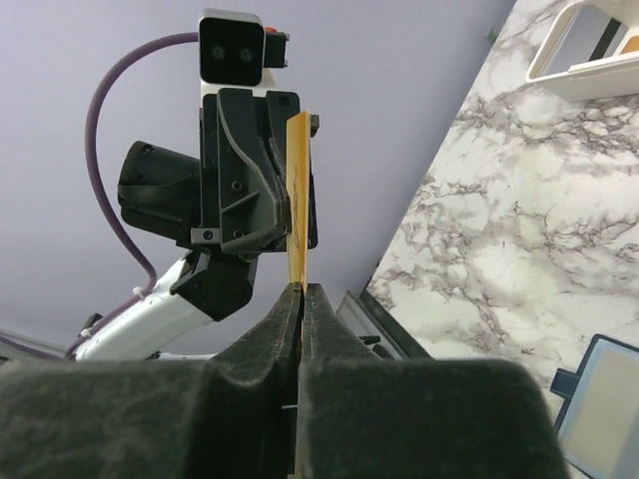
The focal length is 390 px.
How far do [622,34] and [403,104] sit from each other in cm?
34.8

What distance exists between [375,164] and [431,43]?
0.24 meters

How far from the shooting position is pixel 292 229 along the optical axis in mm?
163

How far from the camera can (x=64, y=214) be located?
2.068 feet

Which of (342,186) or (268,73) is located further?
(342,186)

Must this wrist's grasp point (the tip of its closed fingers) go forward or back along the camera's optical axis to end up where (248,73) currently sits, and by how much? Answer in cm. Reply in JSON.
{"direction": "forward", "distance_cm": 11.7}

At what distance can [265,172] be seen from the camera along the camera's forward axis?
19.1 centimetres

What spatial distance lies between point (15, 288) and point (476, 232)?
733mm

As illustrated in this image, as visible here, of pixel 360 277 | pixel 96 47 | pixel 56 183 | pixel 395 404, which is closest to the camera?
pixel 395 404

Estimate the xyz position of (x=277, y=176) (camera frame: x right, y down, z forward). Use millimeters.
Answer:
(-22, -32, 188)

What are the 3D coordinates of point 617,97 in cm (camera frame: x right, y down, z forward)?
(30.8, -15.2, 40.4)

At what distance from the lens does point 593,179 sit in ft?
1.28

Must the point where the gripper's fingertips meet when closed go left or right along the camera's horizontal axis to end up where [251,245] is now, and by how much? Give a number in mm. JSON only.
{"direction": "left", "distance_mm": 32}

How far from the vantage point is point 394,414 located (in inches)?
1.21

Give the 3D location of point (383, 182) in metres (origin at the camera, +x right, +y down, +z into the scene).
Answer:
(0.117, -0.116, 0.752)

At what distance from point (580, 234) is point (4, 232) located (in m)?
0.80

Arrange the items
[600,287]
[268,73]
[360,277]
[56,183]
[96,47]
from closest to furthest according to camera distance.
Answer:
[268,73], [600,287], [96,47], [56,183], [360,277]

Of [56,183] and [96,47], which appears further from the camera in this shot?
[56,183]

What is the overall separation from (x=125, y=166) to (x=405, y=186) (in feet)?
1.85

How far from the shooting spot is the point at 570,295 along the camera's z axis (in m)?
0.36

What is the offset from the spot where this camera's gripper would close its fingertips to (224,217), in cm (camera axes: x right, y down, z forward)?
(-5.1, -3.4, 7.8)

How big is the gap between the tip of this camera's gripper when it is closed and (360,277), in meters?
0.65

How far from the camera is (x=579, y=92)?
0.43m

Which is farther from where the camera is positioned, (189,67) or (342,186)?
(342,186)

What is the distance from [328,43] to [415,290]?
44.4 centimetres

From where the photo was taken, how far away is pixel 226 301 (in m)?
0.36

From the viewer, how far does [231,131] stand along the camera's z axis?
8.77 inches
